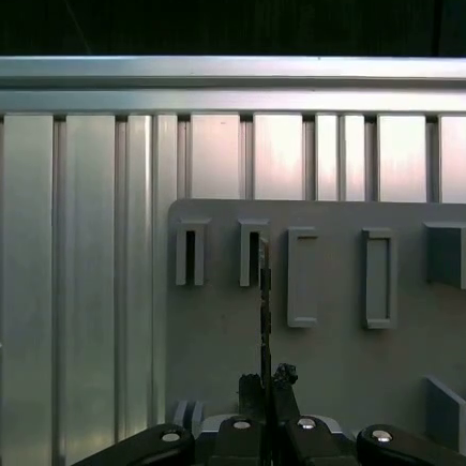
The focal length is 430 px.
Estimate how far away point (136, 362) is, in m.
0.265
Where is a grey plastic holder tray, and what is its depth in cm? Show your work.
Position in the image: (386, 295)
Edge pixels: (345, 427), (349, 202)
Size in the image = √((349 - 345)² + (427 - 202)²) = 225 px
Actual size ≈ 13.9 cm
Distance from the camera = focal length × actual size / size in the image = 430 × 13.9 / 225 = 26.6 cm
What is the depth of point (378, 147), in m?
0.269
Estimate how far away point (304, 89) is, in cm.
27.0
